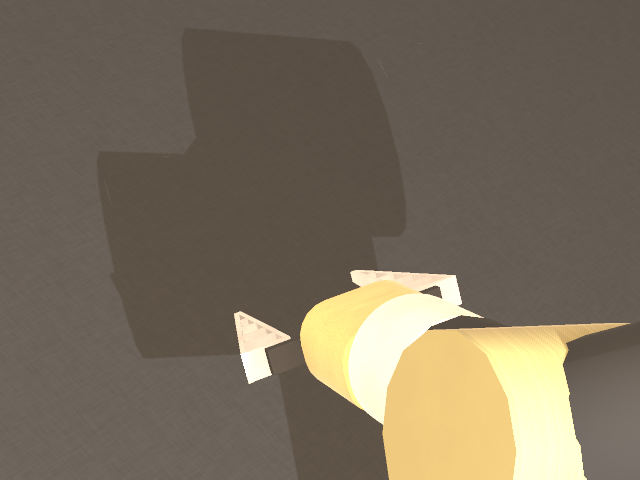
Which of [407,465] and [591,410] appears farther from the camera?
[407,465]

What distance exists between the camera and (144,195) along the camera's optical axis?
40.77 inches

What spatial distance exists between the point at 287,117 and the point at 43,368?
13.84 inches

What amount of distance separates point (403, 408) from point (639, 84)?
910mm

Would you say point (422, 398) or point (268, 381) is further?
point (268, 381)

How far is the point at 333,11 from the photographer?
1293 millimetres

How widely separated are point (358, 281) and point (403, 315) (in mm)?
180

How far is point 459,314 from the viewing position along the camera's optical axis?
25.31 inches

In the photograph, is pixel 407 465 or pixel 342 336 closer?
pixel 407 465

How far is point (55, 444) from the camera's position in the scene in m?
0.860

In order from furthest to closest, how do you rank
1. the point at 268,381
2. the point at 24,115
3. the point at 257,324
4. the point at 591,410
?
the point at 24,115 > the point at 268,381 > the point at 257,324 > the point at 591,410

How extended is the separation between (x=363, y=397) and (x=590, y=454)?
6.29 inches

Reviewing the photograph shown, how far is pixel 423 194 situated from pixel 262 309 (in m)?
0.218

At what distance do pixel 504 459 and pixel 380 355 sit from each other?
0.136m

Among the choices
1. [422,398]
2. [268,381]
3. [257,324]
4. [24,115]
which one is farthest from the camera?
[24,115]

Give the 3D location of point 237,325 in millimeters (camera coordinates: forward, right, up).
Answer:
(796, -45, -47)

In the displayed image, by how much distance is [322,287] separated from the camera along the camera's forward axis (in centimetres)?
104.3

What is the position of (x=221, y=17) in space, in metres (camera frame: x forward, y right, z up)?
(1.220, -0.083, 0.187)

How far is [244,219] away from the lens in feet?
3.477

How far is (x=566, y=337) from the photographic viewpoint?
56.5 cm

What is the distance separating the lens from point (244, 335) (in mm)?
772

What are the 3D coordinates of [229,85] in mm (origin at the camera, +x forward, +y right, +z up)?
(1161, -72, 123)

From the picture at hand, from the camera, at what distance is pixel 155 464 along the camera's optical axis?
87.9cm
